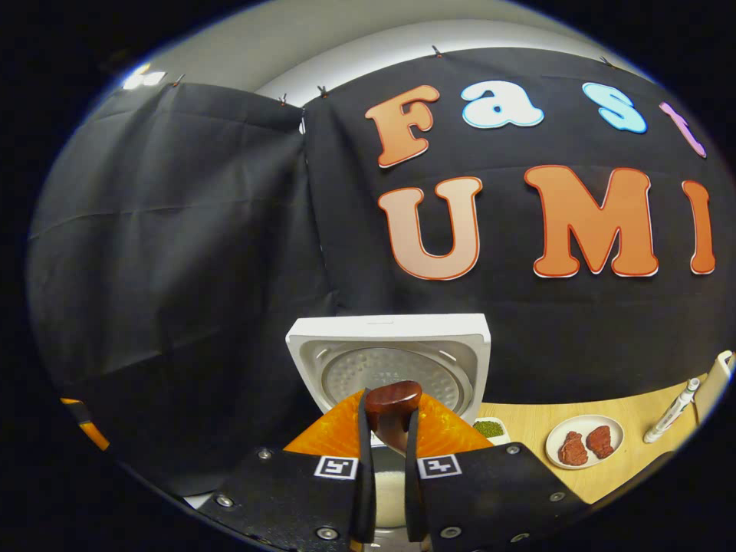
**What's the distance to the spoon at <392, 399> from the camera position?
A. 203 mm
B. 100 mm**
B

**the open lid at <390, 356> further than 470 mm from cam
A. Yes
B. No**
B

**What's the range from the camera to the point at <270, 222>?
A. 167 mm
B. 1598 mm
C. 753 mm
D. 355 mm**
C

**Distance from camera to the point at <445, 156>: does it exceed 1000 mm?
A. No
B. Yes**
A

**Estimate the camera's range to the point at <586, 271>.
A. 214 mm
B. 426 mm
C. 108 mm**
B

